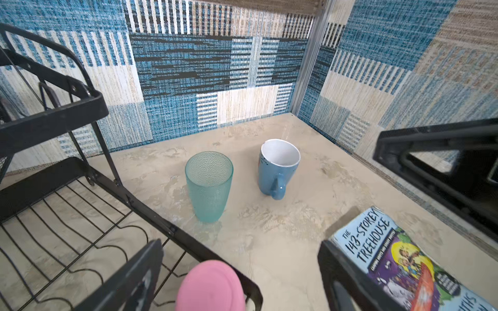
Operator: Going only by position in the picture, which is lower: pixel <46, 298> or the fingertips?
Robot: Pixel <46, 298>.
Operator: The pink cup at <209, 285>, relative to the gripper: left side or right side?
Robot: Left.
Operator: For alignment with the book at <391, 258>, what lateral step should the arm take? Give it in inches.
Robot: Right 10.2 in.
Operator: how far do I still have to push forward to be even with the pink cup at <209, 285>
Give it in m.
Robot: ~0.026 m.
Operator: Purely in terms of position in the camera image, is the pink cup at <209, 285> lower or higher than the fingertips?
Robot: Lower.
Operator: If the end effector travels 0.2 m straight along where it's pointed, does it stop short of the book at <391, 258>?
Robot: Nope.
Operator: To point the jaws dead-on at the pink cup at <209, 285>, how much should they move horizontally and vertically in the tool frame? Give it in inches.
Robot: Left 1.1 in, then down 3.3 in.
